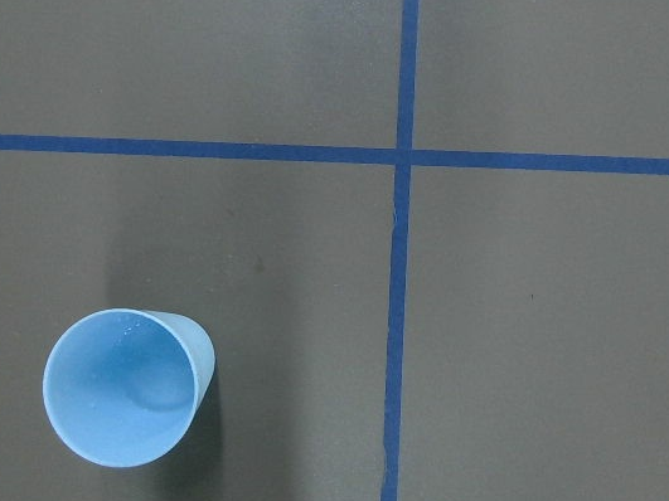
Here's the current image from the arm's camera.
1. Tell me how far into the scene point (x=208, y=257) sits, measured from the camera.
About 37.0 centimetres
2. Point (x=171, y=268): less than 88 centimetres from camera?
Yep
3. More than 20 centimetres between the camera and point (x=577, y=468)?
Yep
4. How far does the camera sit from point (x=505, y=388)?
About 36.6 centimetres
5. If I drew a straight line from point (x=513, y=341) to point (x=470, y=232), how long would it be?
About 7.3 centimetres
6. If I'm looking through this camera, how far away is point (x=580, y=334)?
About 36.6 centimetres
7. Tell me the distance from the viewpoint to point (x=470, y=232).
About 36.7 centimetres
